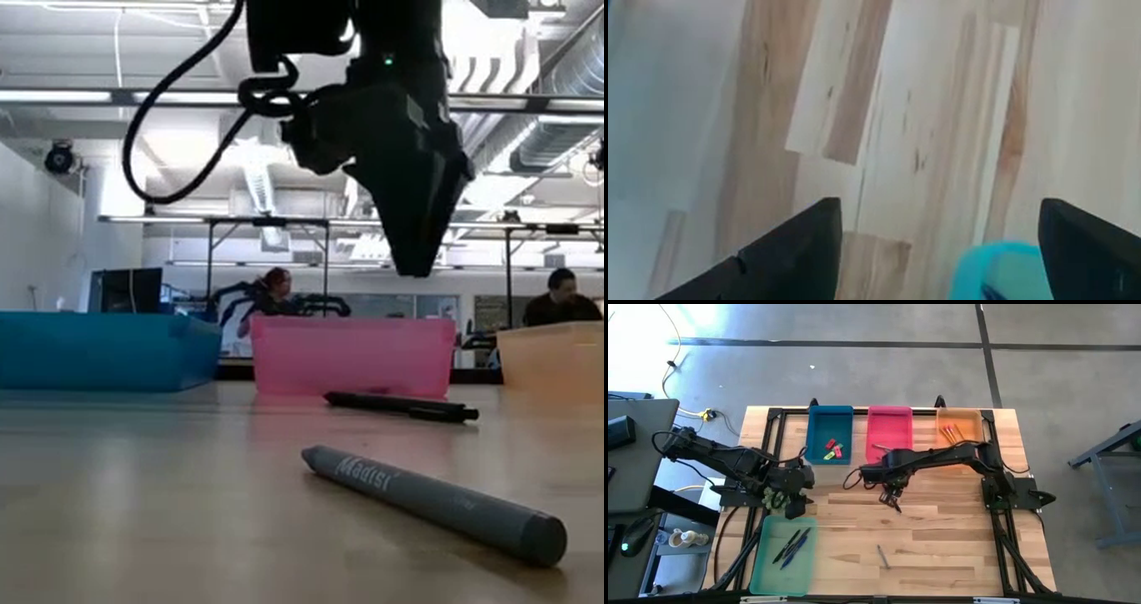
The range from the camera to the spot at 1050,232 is 9.7 cm.
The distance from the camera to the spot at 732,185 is 28.1 cm.
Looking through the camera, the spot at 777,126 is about 28.6 cm away.
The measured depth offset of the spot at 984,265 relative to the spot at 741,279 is 21.8 cm.
